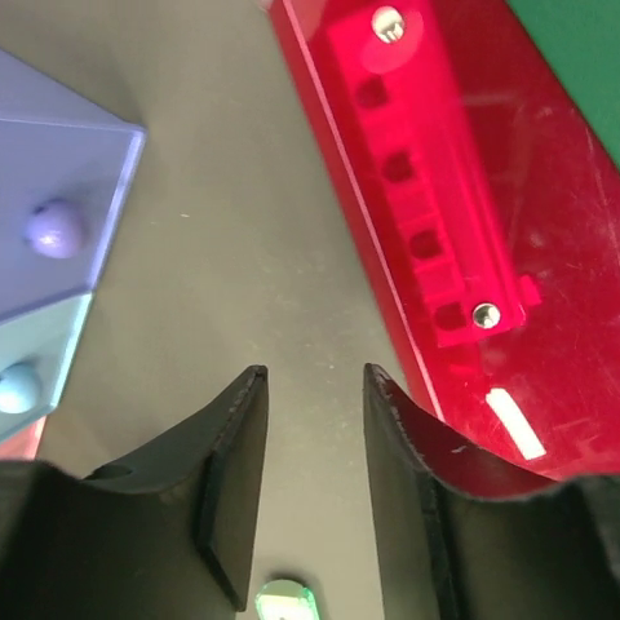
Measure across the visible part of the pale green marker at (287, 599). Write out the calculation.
True span ≈ 2.7 cm
Opposite edges: (256, 599), (314, 599)
Span in the image = 314 - 256 = 58 px
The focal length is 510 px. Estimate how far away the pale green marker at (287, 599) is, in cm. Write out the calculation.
Distance from the camera = focal length * true span / span in the image = 510 * 2.7 / 58 = 23.7 cm
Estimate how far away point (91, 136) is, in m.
0.163
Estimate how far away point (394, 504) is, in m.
0.087
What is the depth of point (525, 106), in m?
0.132
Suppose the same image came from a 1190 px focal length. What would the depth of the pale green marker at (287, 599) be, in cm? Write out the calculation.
Distance from the camera = focal length * true span / span in the image = 1190 * 2.7 / 58 = 55.4 cm
